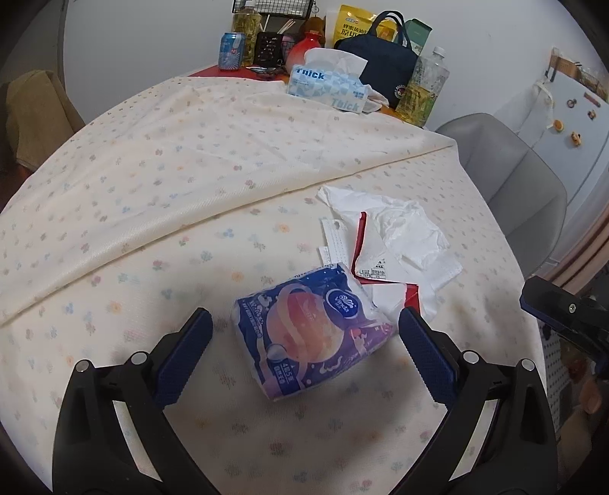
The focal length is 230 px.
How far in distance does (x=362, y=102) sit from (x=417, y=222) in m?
0.294

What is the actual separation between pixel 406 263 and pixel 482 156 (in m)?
0.626

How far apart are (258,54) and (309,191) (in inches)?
26.85

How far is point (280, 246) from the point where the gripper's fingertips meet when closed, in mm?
45

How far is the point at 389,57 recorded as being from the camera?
1.406 feet

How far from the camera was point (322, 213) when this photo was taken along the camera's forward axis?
18.8 cm

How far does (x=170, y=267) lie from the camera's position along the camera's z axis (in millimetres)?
126

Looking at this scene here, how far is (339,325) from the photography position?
10.8 cm

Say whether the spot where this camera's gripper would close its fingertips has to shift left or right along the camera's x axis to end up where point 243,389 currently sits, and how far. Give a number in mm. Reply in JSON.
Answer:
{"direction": "left", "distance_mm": 30}

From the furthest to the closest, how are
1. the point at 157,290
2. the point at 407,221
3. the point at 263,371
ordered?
the point at 407,221 > the point at 157,290 > the point at 263,371

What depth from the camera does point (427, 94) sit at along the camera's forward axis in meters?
0.423

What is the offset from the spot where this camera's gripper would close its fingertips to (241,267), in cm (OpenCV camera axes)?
(-3.8, -2.0, 0.9)

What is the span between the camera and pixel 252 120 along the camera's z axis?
10.46 inches

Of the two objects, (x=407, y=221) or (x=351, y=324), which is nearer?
(x=351, y=324)

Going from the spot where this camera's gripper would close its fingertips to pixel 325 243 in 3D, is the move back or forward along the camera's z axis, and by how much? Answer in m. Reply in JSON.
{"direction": "forward", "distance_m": 0.038}

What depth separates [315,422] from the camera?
9.3 cm

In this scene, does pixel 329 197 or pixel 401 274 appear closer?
pixel 401 274

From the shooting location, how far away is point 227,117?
0.836 ft

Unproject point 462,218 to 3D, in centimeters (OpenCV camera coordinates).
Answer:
(20.5, -3.3, 25.2)

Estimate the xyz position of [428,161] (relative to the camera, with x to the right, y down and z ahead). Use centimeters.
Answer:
(21.0, -14.1, 34.0)

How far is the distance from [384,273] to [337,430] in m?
0.098

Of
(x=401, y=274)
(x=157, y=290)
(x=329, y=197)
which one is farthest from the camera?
(x=329, y=197)

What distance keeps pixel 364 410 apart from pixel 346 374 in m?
0.025

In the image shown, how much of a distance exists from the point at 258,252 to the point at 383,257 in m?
0.082

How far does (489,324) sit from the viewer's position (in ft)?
0.511

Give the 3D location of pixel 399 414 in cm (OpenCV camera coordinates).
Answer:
(5.5, 9.9, 10.1)

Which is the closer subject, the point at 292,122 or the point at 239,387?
the point at 239,387
